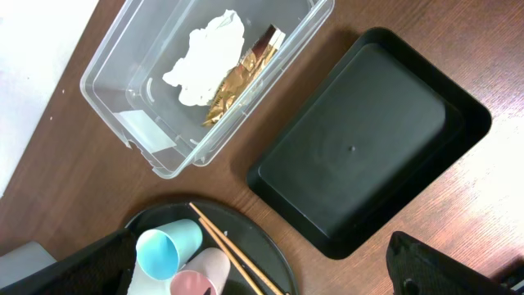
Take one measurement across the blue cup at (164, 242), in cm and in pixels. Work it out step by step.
True size ≈ 7.3 cm
Edge pixels: (152, 229), (185, 263)
Apparent size = √((185 − 152)² + (263 − 229)²) = 47 px
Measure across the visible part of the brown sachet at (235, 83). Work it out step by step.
True size ≈ 15.9 cm
Edge pixels: (205, 118), (280, 31)
Apparent size = √((280 − 205)² + (118 − 31)²) = 115 px
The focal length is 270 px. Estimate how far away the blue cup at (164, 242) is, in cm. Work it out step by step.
Distance = focal length × true size / apparent size = 270 × 7.3 / 47 = 41.9 cm
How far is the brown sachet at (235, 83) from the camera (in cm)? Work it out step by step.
Distance = focal length × true size / apparent size = 270 × 15.9 / 115 = 37.3 cm
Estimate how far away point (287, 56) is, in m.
0.366
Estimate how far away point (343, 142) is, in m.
0.386
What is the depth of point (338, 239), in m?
0.405
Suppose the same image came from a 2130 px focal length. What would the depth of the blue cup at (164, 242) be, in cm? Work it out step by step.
Distance = focal length × true size / apparent size = 2130 × 7.3 / 47 = 330.8 cm
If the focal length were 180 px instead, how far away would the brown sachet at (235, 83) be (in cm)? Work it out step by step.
Distance = focal length × true size / apparent size = 180 × 15.9 / 115 = 24.9 cm
